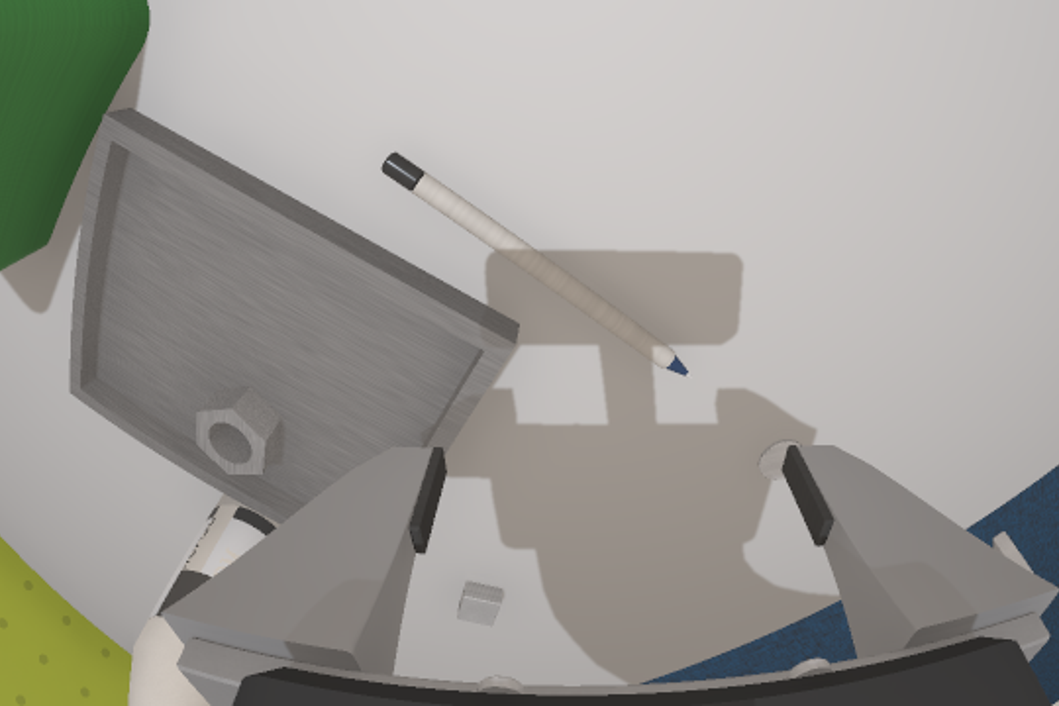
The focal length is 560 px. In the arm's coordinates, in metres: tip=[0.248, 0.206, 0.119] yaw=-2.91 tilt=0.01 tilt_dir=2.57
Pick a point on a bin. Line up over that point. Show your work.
Bin: pixel (26, 118)
Where the gripper would land: (598, 295)
Error right in the image ≈ -0.182 m
Error up in the image ≈ 0.083 m
Image right, in the arm's axes = (cos(yaw), sin(yaw)) = (cos(-2.91), sin(-2.91)) = (-0.973, -0.230)
Image up, in the arm's axes = (-sin(yaw), cos(yaw)) = (0.230, -0.973)
Move = error right · image right + error up · image up = -0.182 · (-0.973, -0.230) + 0.083 · (0.230, -0.973) = (0.196, -0.039) m
New position = tip + move = (0.248, 0.206) + (0.196, -0.039) = (0.444, 0.167) m
Distance to move = √(0.196² + (-0.039)²) = 0.200 m
Already lined up (within 0.02 m)? 0.200 ≥ 0.02, so no
